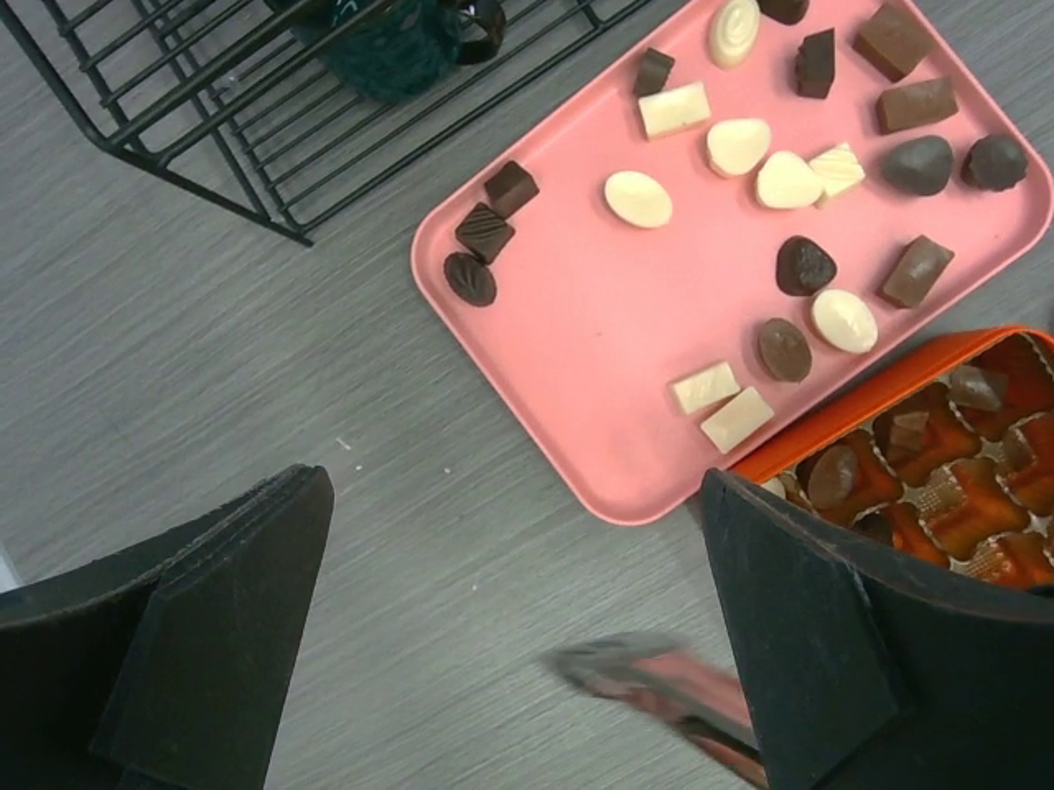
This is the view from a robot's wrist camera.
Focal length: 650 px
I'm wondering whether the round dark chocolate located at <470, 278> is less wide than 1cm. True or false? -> false
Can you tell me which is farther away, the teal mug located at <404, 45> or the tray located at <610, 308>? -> The tray is further.
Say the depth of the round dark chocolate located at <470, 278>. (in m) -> 0.368m.
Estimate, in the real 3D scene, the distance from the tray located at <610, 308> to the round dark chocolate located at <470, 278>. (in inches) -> Around 3.2in, point to point.
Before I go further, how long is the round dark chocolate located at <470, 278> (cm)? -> It measures roughly 3.6cm.
